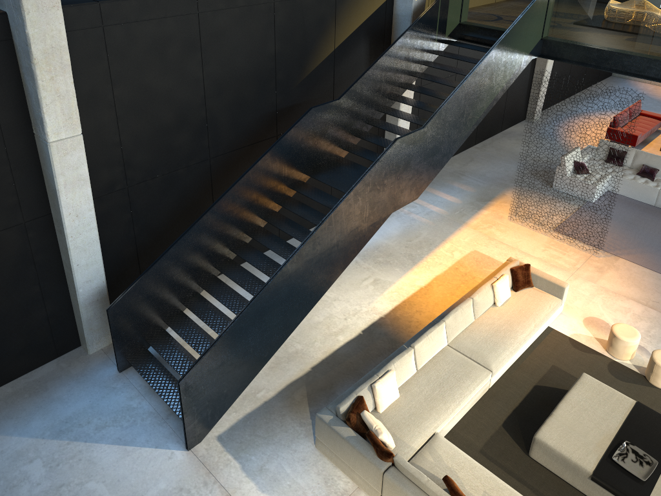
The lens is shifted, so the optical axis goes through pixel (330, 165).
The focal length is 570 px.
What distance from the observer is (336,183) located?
29.8 ft

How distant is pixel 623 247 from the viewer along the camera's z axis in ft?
36.2

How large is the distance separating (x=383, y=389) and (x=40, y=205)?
4.91 m

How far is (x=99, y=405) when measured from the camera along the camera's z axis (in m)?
7.43

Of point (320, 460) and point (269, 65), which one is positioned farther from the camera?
point (269, 65)

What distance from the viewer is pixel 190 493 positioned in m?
6.37

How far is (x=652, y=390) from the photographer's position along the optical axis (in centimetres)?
784

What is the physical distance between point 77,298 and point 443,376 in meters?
5.05

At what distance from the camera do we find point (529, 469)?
22.0ft

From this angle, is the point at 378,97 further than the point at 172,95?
Yes

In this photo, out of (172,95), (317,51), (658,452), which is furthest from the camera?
(317,51)

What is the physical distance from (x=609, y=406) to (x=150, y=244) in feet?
22.0

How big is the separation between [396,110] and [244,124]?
2.86m

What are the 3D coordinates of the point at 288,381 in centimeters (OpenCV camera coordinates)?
(-58, 300, 787)

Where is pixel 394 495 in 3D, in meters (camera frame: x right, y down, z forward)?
(0.67, 3.46, 5.95)

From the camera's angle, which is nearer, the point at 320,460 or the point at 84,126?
the point at 320,460

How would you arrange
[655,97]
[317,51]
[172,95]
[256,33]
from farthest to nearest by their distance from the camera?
[655,97], [317,51], [256,33], [172,95]

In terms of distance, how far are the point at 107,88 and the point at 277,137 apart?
3.26m

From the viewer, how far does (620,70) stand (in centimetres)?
954

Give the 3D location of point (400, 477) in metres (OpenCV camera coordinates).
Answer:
(0.74, 3.28, 5.95)

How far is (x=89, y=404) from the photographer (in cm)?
744

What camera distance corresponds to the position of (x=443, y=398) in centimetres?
715

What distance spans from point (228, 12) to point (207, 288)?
161 inches
